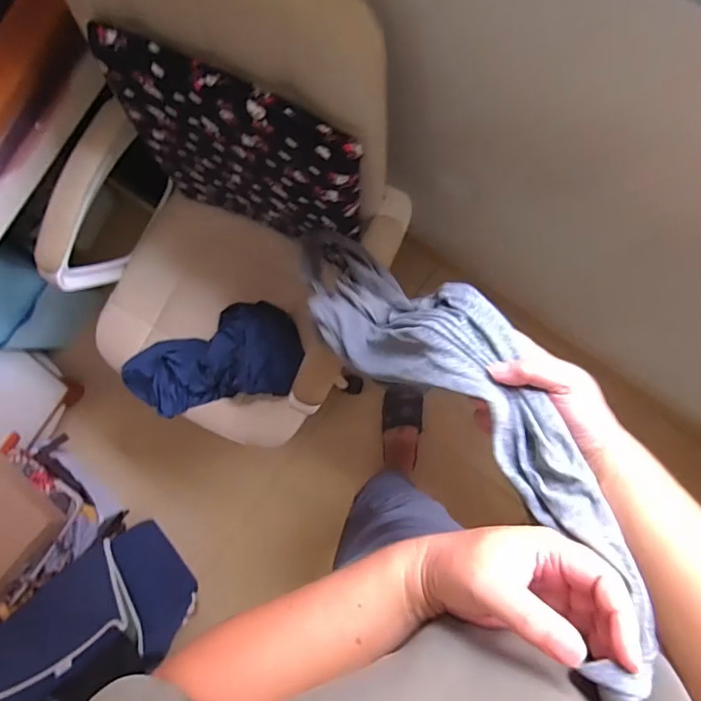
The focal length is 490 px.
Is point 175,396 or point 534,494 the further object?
point 175,396

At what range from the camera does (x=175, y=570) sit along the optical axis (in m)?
1.506

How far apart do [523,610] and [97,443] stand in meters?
1.530

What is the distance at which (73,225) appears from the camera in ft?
2.932

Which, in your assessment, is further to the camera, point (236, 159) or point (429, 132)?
point (429, 132)

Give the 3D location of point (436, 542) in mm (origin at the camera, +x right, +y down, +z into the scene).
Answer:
(62, 138, 355)

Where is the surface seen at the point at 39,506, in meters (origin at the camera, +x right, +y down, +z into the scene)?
(-0.839, 0.420, 1.328)

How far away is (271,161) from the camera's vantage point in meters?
0.690

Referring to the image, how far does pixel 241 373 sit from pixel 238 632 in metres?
0.604

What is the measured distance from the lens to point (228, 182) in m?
0.832

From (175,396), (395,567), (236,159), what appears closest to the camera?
(395,567)

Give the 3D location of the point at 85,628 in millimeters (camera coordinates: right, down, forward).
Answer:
(-706, 742, 1313)

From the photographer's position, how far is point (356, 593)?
35.4 cm

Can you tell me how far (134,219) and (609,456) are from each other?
5.045ft

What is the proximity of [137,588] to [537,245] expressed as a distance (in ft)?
4.948

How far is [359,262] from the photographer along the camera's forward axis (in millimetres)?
693

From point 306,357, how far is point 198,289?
394mm

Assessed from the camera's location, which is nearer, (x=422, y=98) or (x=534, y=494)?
(x=534, y=494)

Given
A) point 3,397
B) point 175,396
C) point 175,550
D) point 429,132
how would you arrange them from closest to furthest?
1. point 175,396
2. point 429,132
3. point 3,397
4. point 175,550

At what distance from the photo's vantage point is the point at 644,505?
1.214ft

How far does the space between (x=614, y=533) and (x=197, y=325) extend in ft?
2.947

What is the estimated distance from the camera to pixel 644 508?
0.369 meters

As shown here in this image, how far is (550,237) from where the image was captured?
1.281 m
